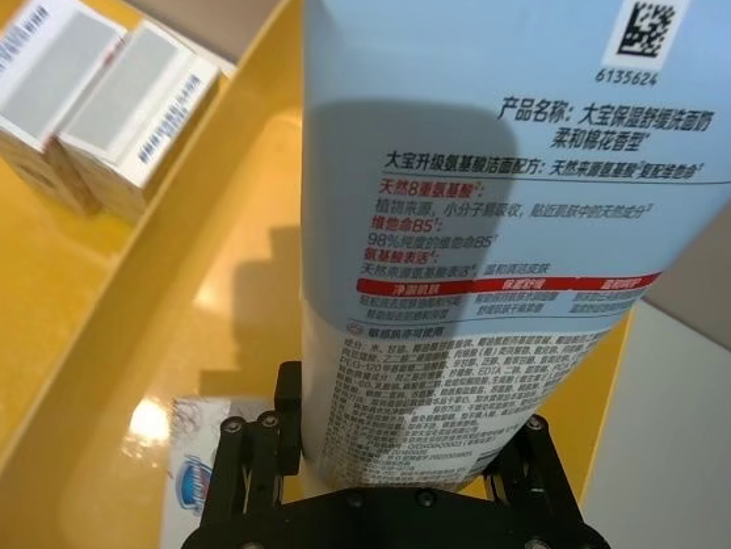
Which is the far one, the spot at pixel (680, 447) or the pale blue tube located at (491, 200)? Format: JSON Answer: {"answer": "spot at pixel (680, 447)"}
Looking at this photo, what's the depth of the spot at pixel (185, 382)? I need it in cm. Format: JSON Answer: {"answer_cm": 28.5}
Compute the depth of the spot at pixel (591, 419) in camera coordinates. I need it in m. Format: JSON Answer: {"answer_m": 0.231}
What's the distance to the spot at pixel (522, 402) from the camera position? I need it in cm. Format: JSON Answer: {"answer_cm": 10.3}
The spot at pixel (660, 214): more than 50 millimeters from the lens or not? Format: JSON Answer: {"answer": true}
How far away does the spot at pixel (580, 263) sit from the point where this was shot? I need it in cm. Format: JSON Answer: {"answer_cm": 7.2}
